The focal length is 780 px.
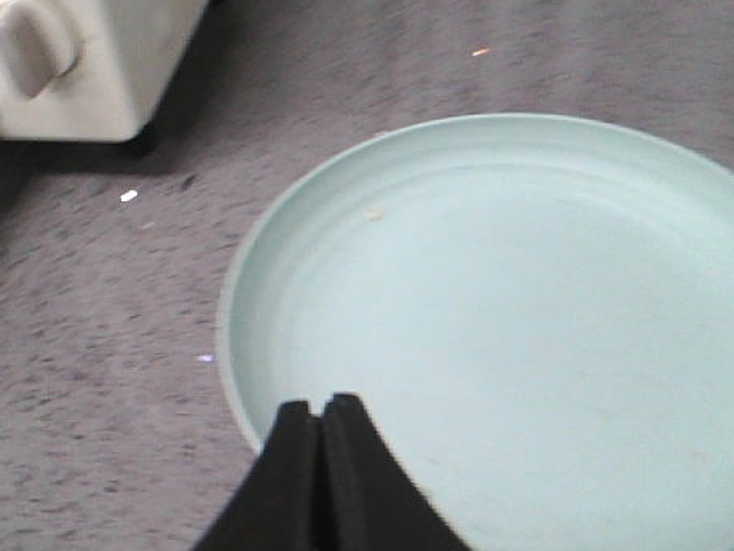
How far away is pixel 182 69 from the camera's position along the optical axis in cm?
42.1

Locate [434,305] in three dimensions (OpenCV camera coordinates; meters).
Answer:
(0.025, 0.011, 0.296)

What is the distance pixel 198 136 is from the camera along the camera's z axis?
378 millimetres

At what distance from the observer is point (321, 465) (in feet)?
0.30

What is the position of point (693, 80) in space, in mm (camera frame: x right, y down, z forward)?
(158, -95, 391)

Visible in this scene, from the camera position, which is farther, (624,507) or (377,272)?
(377,272)

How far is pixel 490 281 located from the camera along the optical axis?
0.30m

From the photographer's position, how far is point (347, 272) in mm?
308

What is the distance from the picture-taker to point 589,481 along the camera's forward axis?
24.8 centimetres

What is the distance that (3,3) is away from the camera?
0.910 ft

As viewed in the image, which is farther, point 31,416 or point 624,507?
point 31,416

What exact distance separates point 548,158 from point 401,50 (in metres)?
0.13

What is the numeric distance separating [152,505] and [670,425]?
0.545ft

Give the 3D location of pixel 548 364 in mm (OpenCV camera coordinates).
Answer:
(62, 30, 276)

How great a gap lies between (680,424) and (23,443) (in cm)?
21.6

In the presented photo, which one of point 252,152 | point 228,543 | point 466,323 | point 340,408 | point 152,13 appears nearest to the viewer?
point 228,543

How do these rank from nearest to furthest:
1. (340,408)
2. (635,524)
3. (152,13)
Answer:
(340,408) < (635,524) < (152,13)

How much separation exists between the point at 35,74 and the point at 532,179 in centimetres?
20.3

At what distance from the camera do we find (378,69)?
1.352 ft

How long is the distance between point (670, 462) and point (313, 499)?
195 millimetres

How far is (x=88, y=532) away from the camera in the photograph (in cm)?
24.2

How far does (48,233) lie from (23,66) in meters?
0.08

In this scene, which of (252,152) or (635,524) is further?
(252,152)
